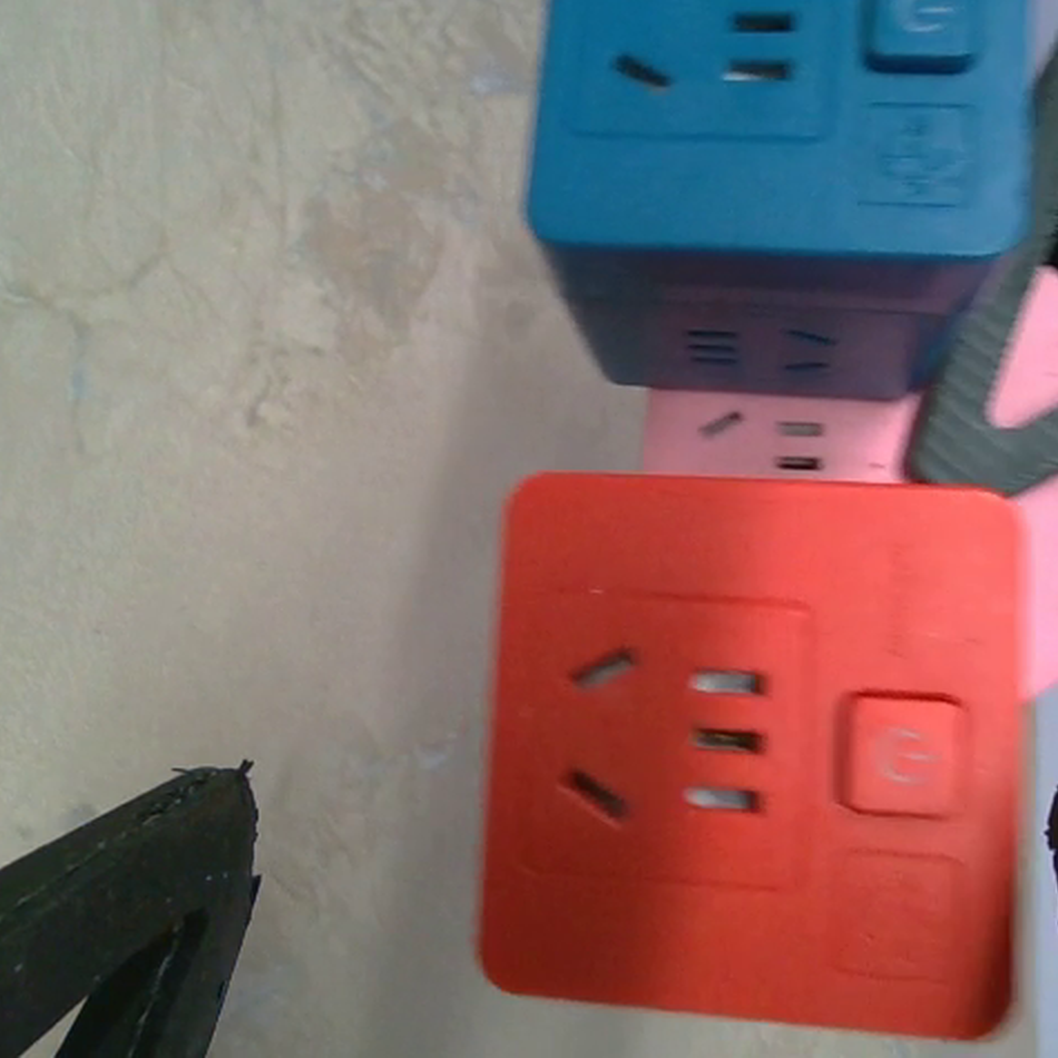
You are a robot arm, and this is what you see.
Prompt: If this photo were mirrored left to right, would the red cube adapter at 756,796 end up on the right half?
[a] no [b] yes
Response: a

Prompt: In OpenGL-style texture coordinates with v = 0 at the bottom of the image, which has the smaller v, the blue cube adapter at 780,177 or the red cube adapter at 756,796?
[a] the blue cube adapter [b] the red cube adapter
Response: b

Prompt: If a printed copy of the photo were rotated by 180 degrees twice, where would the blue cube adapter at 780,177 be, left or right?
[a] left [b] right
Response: b

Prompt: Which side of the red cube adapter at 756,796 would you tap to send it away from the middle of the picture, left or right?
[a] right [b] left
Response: b

